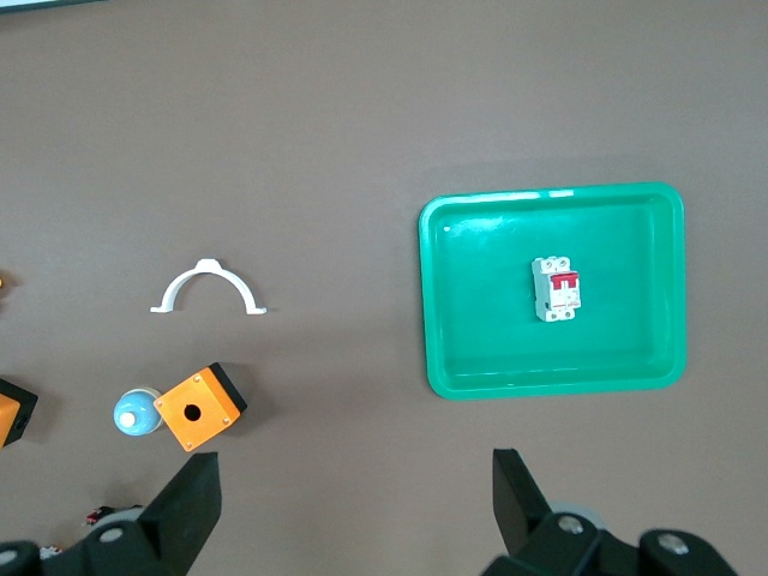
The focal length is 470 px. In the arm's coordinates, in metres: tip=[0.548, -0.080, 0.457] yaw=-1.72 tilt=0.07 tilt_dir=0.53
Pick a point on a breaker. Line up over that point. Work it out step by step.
Breaker: pixel (556, 282)
Spot straight below the gripper: (391, 314)
Gap right in the image ~ 0.196 m
Gap up in the image ~ 0.044 m
Image right, in the arm's axes = (cos(yaw), sin(yaw)) = (cos(-1.72), sin(-1.72)) = (-0.149, -0.989)
Image up, in the arm's axes = (-sin(yaw), cos(yaw)) = (0.989, -0.149)
Move = gap right * image right + gap up * image up = 0.196 * (-0.149, -0.989) + 0.044 * (0.989, -0.149) = (0.014, -0.200) m
New position = tip + move = (0.548, -0.080) + (0.014, -0.200) = (0.562, -0.280) m
Distance to move = sqrt(0.014**2 + (-0.200)**2) = 0.200 m
Lined up to begin with (within 0.02 m)? 0.200 >= 0.02, so no
